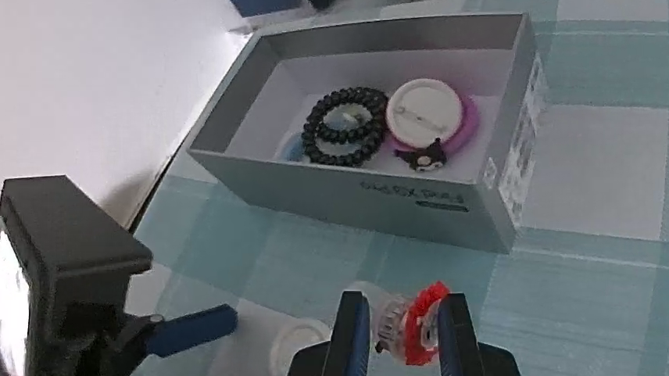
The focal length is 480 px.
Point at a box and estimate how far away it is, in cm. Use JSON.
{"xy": [468, 202], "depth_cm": 18.5}
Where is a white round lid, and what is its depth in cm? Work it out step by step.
Location: (424, 111)
Opposite edges: (387, 113), (463, 113)
Span in the image = 463 - 387 = 76 px
Physical span ~ 4.1 cm
Distance from the camera = focal length * physical span / span in the image = 480 * 4.1 / 76 = 25.9 cm
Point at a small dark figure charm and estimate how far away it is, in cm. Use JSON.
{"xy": [429, 157], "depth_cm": 25.4}
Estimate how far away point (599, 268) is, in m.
0.197
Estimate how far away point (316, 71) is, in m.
0.314
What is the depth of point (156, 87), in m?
0.988
